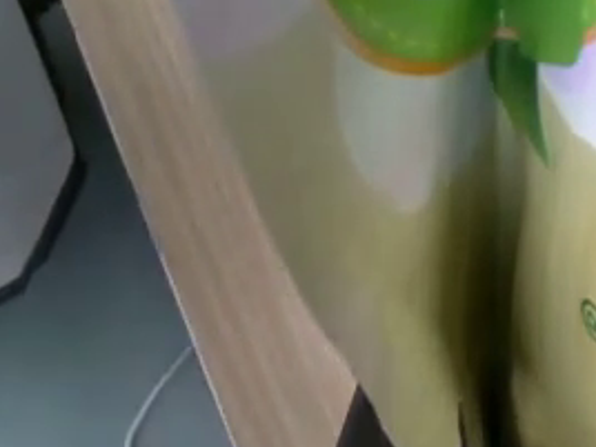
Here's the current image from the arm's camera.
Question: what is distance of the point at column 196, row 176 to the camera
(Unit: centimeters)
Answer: roughly 32.6 centimeters

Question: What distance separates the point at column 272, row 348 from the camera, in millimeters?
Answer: roughly 330 millimeters

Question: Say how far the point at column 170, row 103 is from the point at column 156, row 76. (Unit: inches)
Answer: roughly 0.5 inches

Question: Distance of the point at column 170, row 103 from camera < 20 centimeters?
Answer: nope

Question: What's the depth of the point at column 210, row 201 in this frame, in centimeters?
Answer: roughly 32.7 centimeters

